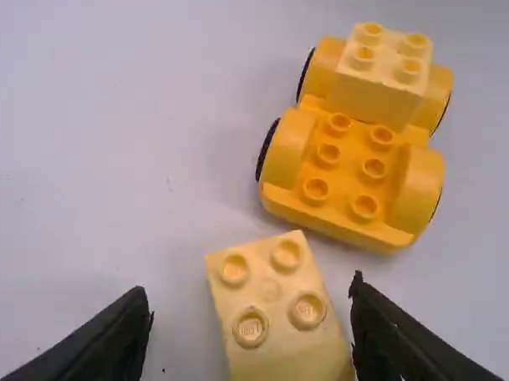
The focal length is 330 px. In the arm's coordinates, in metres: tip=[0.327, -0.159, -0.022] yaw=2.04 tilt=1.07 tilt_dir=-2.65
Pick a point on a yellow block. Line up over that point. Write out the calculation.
Yellow block: pixel (282, 314)
Spot straight below the gripper: (250, 302)
Gap right in the picture ≈ 0.008 m
Gap up in the picture ≈ -0.005 m
Picture right, in the arm's axes = (cos(yaw), sin(yaw)) = (cos(2.04), sin(2.04)) = (-0.452, 0.892)
Picture up, in the arm's axes = (-sin(yaw), cos(yaw)) = (-0.892, -0.452)
Move = gap right × picture right + gap up × picture up = 0.008 × (-0.452, 0.892) + (-0.005) × (-0.892, -0.452) = (0.001, 0.009) m
Target = tip + move = (0.327, -0.159) + (0.001, 0.009) = (0.328, -0.150) m
Distance to move = √(0.001² + 0.009²) = 0.009 m
Lined up before the move (within 0.02 m)? 0.009 < 0.02, so yes
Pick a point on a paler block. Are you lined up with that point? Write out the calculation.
Paler block: pixel (381, 73)
Spot straight below the gripper: (250, 302)
Gap right in the picture ≈ 0.047 m
Gap up in the picture ≈ 0.071 m
Picture right, in the arm's axes = (cos(yaw), sin(yaw)) = (cos(2.04), sin(2.04)) = (-0.452, 0.892)
Picture up, in the arm's axes = (-sin(yaw), cos(yaw)) = (-0.892, -0.452)
Move = gap right × picture right + gap up × picture up = 0.047 × (-0.452, 0.892) + 0.071 × (-0.892, -0.452) = (-0.085, 0.010) m
Target = tip + move = (0.327, -0.159) + (-0.085, 0.010) = (0.242, -0.149) m
Distance to move = √((-0.085)² + 0.010²) = 0.086 m
Lined up (within 0.02 m)? 0.086 ≥ 0.02, so no
